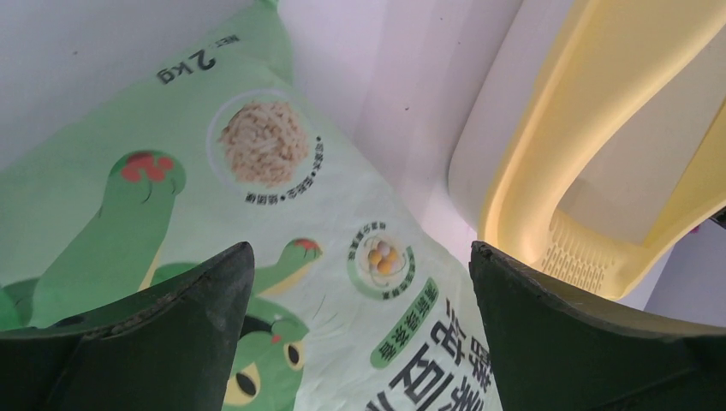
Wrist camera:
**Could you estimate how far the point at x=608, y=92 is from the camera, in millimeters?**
220 millimeters or so.

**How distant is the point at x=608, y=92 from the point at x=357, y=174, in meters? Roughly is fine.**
roughly 0.16 meters

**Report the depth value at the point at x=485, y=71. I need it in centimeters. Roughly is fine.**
It's roughly 32 centimeters from the lens.

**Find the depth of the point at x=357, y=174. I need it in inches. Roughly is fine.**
Roughly 7 inches from the viewpoint.

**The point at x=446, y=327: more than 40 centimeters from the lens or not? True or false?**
false

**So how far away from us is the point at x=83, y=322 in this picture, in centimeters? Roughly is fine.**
It's 7 centimeters away.

